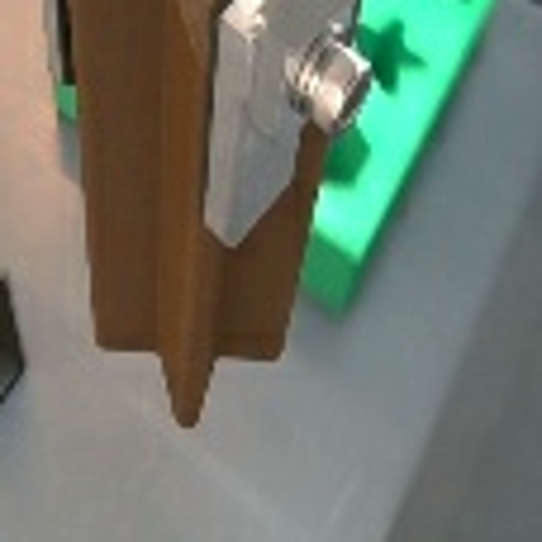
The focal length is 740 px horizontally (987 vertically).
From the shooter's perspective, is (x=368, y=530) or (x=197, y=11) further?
(x=368, y=530)

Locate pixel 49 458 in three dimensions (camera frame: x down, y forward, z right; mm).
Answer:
(80, 404, -124)

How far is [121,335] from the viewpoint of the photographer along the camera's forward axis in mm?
189

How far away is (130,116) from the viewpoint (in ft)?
0.482

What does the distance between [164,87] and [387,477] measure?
1.050ft

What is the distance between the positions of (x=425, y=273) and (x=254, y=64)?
400 millimetres

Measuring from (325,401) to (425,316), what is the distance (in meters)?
0.079

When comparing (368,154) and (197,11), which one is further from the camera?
(368,154)

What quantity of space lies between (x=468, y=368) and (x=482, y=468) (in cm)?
6.4

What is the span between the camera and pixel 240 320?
0.181 meters

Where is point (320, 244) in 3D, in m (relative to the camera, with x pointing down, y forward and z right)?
(-0.011, 0.441, 0.027)

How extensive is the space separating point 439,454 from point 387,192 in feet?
0.374

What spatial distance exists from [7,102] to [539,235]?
1.175 ft

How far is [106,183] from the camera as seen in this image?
0.157 m

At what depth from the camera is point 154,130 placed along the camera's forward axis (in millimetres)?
150

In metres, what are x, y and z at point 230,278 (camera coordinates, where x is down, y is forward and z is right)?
(0.001, 0.170, -0.009)

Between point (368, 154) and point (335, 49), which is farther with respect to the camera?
point (368, 154)

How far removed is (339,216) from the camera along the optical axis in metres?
0.439

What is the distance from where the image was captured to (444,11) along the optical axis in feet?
1.719

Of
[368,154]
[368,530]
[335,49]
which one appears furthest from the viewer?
[368,154]

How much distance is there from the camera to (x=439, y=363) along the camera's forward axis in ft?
1.527

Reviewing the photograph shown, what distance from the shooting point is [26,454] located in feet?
1.322

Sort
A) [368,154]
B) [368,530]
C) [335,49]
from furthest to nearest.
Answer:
[368,154]
[368,530]
[335,49]
